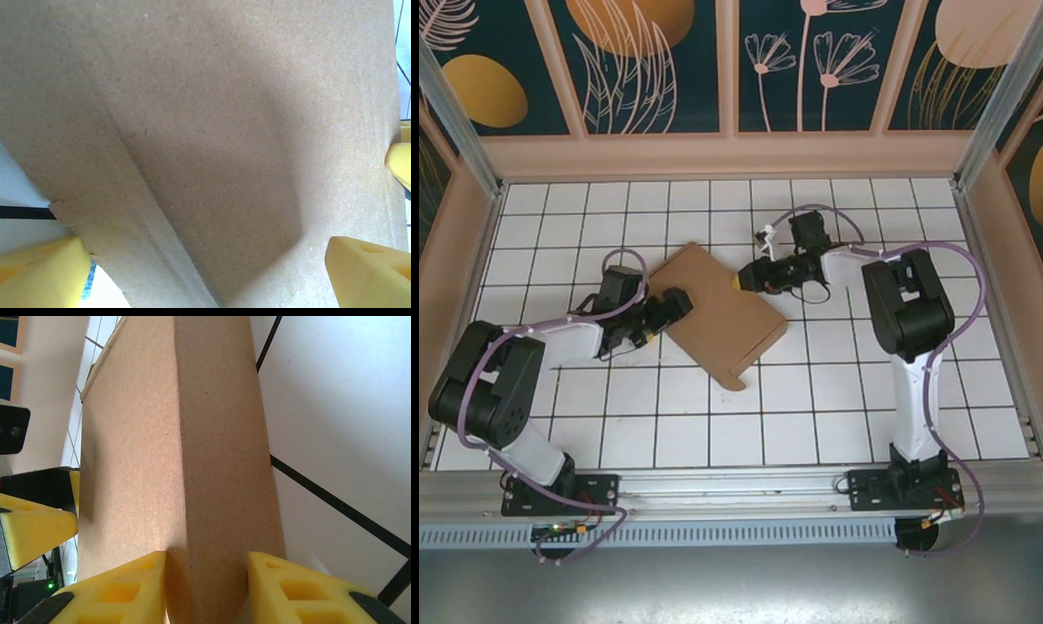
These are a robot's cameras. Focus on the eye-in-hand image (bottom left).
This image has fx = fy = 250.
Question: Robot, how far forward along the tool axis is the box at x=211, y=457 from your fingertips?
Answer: 0.8 in

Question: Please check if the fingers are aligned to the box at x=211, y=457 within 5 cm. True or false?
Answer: true

